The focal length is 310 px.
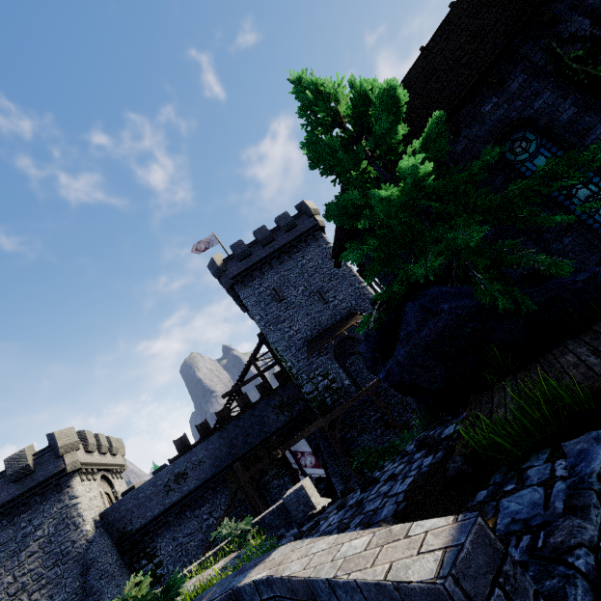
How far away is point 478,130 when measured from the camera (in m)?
8.64

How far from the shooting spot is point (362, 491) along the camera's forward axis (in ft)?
18.6

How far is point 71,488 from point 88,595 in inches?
263

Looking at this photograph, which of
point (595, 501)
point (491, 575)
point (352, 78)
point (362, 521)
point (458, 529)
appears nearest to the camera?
point (491, 575)

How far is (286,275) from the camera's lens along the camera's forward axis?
28.2m

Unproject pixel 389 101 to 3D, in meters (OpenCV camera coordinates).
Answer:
(1.97, -4.41, 6.87)

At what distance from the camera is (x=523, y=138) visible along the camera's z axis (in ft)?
27.3

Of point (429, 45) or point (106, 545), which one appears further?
point (106, 545)

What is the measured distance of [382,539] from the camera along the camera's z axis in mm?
1954

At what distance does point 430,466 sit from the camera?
4540mm

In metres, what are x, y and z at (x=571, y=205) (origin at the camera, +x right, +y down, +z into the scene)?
(6.95, -2.43, 7.90)

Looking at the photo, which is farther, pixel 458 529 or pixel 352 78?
pixel 352 78

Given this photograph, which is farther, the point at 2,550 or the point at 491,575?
the point at 2,550

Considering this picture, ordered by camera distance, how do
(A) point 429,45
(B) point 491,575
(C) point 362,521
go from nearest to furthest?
(B) point 491,575
(C) point 362,521
(A) point 429,45

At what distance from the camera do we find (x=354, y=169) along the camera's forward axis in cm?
771

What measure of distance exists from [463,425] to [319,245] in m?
25.2

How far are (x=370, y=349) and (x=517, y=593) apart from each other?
684 centimetres

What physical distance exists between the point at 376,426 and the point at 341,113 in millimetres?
20626

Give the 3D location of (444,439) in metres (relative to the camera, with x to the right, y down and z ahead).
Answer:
(2.43, 2.34, 5.18)

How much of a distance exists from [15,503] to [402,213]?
101ft

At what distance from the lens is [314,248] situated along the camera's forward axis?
28.9 metres

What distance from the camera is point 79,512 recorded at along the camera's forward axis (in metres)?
21.9

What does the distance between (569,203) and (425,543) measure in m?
9.65
